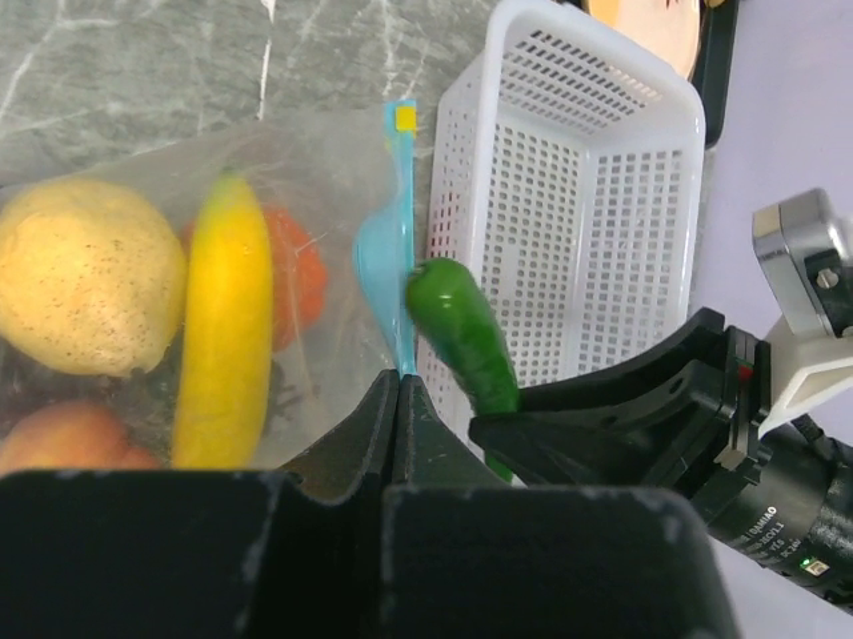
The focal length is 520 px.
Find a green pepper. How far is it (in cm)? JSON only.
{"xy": [448, 306], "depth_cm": 19.8}
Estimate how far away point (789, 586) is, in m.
0.643
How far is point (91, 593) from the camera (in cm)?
2.9
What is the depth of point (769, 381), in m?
0.188
